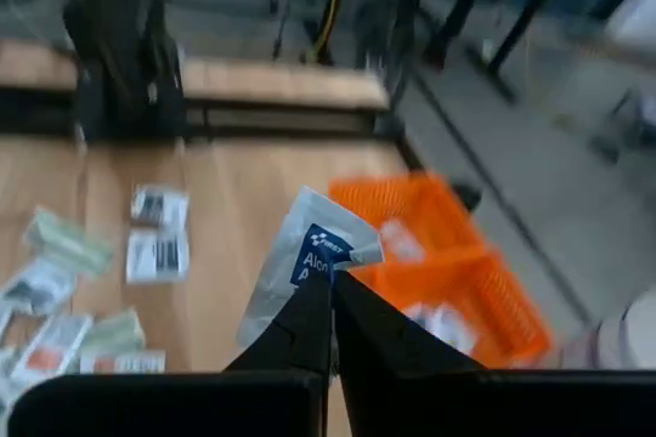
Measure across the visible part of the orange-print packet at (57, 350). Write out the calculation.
True size ≈ 3.5 cm
Endpoints: (35, 336), (71, 360)
Size in the image = √((71 - 35)² + (360 - 336)²) = 43 px
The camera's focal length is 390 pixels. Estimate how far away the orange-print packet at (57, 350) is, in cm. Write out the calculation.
Distance from the camera = focal length × true size / size in the image = 390 × 3.5 / 43 = 31.7 cm
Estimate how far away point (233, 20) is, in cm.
254.9
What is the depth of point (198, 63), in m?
0.591
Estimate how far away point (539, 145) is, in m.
2.540
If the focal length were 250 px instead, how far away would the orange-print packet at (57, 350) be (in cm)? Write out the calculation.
Distance from the camera = focal length × true size / size in the image = 250 × 3.5 / 43 = 20.3 cm
